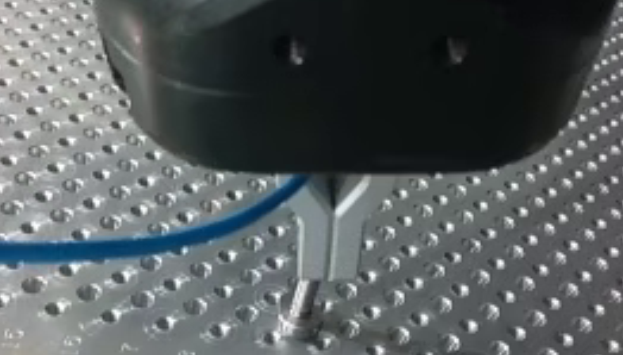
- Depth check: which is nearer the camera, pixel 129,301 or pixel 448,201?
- Pixel 129,301, I think.
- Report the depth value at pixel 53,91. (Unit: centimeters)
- Roughly 36.1 cm from the viewpoint.
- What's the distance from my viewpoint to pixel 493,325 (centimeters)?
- Looks like 29.4 cm.
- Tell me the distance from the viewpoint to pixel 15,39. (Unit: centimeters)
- Depth: 39.3 cm.
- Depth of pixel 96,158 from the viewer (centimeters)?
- Its depth is about 32.8 cm.
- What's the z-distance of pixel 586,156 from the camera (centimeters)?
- 41.4 cm, roughly.
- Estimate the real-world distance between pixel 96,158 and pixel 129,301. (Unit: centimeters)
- I get 8.8 cm.
